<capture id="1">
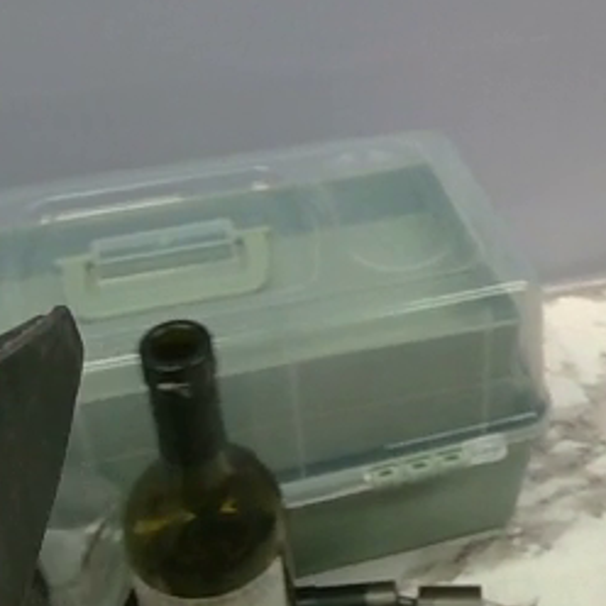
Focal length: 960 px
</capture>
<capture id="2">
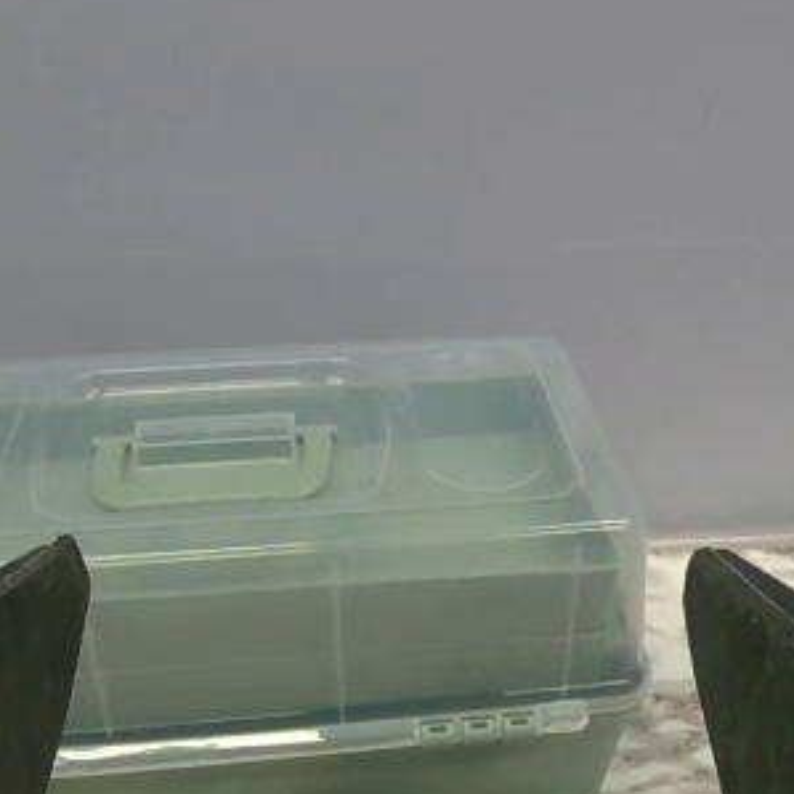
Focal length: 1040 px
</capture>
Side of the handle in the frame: left.
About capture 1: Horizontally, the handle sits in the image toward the left.
